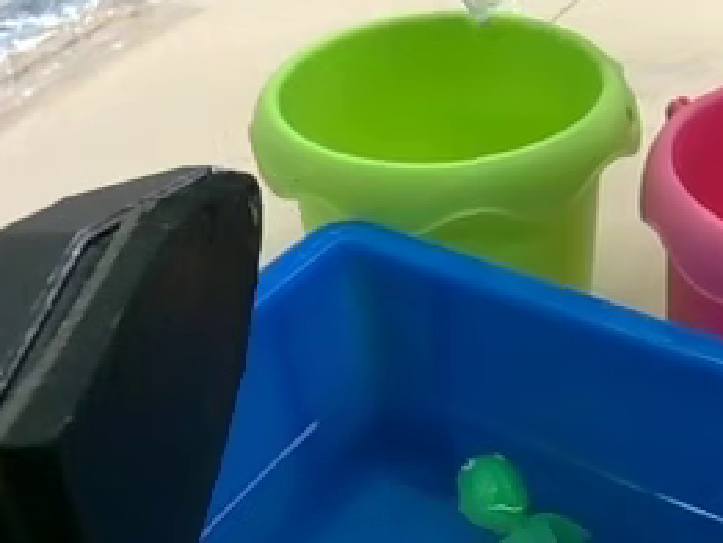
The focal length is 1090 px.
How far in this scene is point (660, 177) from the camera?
10.82 inches

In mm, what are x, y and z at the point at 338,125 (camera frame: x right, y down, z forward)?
(-6, -47, 357)

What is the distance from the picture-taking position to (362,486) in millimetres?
300

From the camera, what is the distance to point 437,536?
28.2 cm

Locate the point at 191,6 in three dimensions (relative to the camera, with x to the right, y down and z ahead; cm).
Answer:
(-9.4, -15.2, 65.2)

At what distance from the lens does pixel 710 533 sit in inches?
9.68

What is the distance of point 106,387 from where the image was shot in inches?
2.61

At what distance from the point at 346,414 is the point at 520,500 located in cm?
5.3

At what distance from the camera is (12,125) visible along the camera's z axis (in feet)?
1.771

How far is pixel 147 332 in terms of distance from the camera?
0.072 metres

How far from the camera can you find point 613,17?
0.573m

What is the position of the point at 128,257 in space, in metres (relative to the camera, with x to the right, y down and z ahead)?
(-0.014, -0.001, 0.073)

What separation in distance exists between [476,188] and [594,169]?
0.037 metres

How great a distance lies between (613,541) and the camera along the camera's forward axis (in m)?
0.268
